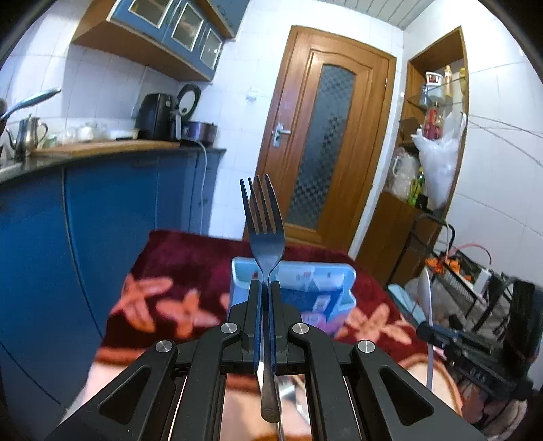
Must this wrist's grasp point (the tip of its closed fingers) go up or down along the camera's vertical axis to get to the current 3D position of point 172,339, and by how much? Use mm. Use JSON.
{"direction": "down", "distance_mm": 116}

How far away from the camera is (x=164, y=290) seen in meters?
0.325

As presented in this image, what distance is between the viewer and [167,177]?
86.9 centimetres

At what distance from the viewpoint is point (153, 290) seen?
31.6 centimetres

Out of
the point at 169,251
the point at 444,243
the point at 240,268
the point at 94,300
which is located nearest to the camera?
the point at 240,268

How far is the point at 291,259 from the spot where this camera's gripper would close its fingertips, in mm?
418

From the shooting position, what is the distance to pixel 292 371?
0.060 metres

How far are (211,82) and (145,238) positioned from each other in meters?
1.277

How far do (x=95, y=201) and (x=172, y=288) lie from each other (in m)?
0.424

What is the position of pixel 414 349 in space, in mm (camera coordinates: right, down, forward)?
(292, 233, 288)

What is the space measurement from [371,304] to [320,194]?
3.909 feet

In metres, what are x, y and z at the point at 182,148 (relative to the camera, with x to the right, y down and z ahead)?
(-0.399, -0.394, 0.875)

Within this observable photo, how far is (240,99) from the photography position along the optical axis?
1.323 m

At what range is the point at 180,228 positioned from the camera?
1.171 meters

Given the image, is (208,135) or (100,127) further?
(208,135)

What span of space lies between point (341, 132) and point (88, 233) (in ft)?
5.102

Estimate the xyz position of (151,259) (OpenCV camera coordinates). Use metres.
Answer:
(-0.242, 0.058, 0.392)

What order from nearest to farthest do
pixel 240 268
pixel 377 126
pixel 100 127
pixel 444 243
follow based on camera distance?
pixel 240 268, pixel 444 243, pixel 100 127, pixel 377 126

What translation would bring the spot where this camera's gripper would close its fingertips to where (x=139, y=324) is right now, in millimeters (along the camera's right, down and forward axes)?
(-199, 111, 132)

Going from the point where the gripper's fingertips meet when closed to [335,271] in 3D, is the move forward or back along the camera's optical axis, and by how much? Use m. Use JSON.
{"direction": "forward", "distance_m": 0.197}

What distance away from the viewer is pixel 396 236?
1.000m

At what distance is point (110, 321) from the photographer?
23.5cm

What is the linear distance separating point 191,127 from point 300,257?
1.147 metres

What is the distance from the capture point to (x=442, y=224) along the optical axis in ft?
1.770

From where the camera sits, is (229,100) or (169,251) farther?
(229,100)

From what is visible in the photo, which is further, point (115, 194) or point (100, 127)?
point (100, 127)

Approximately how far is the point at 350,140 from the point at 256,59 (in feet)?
3.108
